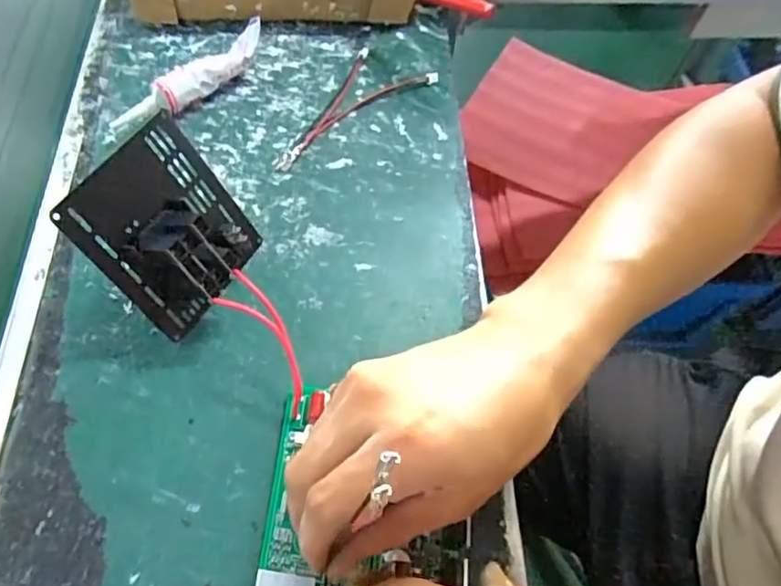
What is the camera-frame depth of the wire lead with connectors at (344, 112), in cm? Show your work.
Edge pixels: (276, 168), (438, 73)
True size across the view ≈ 13.9 cm
Size in pixels = √((438 - 276)² + (168 - 73)²) = 188 px
Focal length ≈ 580 px
Distance = focal length · true size / size in pixels = 580 · 13.9 / 188 = 42.9 cm
